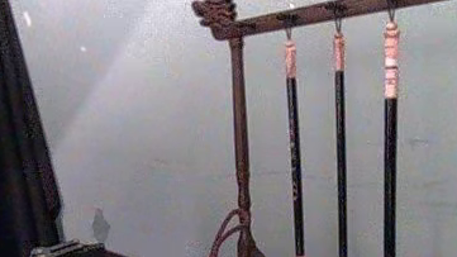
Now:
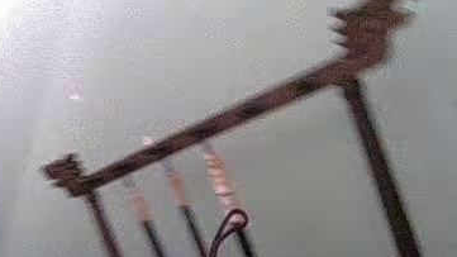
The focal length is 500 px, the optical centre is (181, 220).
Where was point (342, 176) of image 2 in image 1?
out of view
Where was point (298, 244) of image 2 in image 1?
[411, 151]
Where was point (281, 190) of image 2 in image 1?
[417, 93]
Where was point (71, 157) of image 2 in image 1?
out of view
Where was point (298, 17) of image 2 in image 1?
out of view
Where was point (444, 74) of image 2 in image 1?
out of view
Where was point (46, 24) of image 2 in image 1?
out of view
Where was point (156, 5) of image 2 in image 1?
out of view
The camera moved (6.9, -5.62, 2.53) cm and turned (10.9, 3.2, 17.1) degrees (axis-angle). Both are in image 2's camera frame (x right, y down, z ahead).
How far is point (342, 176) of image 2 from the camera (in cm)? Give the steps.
Match in image 1: out of view, so can't triangulate
Depth ≈ 42.6 cm
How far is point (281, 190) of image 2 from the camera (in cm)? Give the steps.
Match in image 1: (417, 93)
Lens distortion: small
With the camera's turn undone = (417, 93) rotated by (-10.9, -3.2, -17.1) degrees = (345, 136)
Parallax in x = 345 - 281 = 64 px
Pixels from centre = 345 - 181 = 164 px
Depth = (focal length * move right - pixels from centre * move ahead) / parallax = (500 * 6.9 - 164 * 2.53) / 64 = (3450 - 414.92) / 64 = 3035.08 / 64 = 47.4 cm
